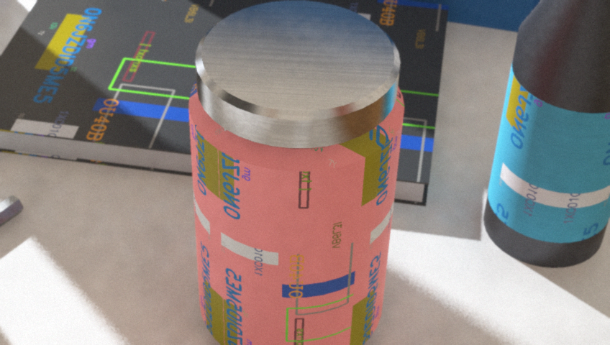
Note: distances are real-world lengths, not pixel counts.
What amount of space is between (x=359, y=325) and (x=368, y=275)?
25 mm

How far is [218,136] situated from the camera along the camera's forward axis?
13.52 inches

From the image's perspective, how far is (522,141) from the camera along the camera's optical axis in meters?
0.420

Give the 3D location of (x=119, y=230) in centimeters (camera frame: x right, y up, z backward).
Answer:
(-8.0, -2.5, -46.2)

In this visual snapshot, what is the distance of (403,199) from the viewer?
0.480 meters

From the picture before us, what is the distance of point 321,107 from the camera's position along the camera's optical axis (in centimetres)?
32.8

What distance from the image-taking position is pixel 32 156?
0.497 metres

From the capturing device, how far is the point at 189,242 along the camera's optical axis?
0.457 meters

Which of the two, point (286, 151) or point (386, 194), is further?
point (386, 194)

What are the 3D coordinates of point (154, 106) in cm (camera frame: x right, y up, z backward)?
(-7.1, 3.1, -50.6)

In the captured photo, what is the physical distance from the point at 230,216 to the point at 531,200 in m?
0.138

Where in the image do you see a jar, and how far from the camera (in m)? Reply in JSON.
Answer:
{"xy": [294, 173], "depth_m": 0.336}

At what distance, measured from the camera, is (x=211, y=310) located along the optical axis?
40.2cm

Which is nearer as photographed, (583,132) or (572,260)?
(583,132)

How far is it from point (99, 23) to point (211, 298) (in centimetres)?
21.6

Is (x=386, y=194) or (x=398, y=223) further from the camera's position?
(x=398, y=223)

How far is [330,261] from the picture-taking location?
0.365 m

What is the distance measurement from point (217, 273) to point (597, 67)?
6.11 inches
